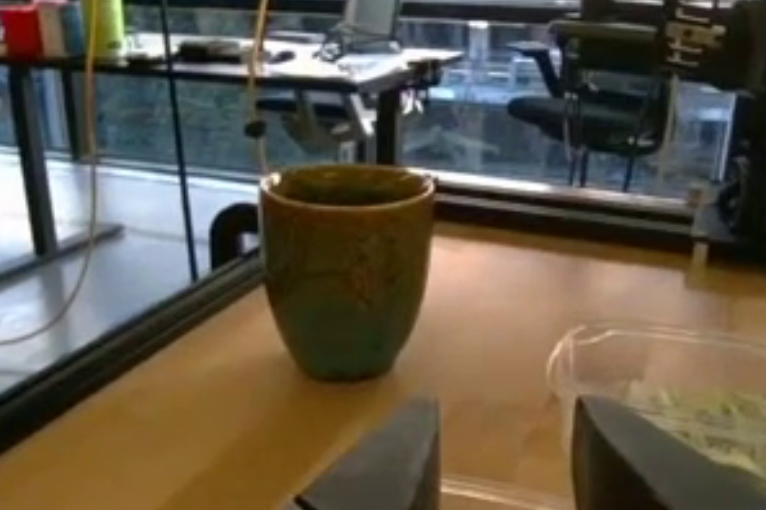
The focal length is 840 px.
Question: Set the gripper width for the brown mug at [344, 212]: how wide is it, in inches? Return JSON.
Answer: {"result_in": 3.6}

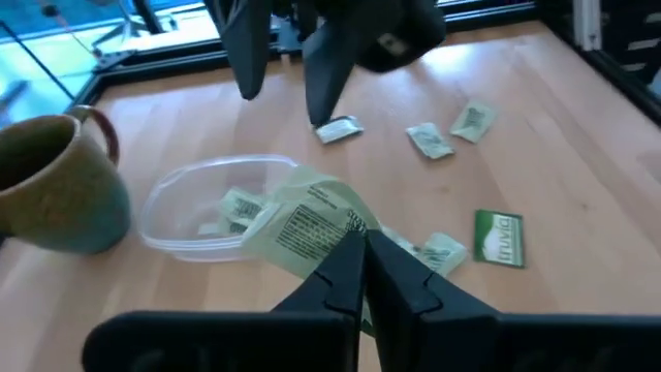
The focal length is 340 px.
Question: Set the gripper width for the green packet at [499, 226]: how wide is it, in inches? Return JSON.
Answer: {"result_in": 1.5}

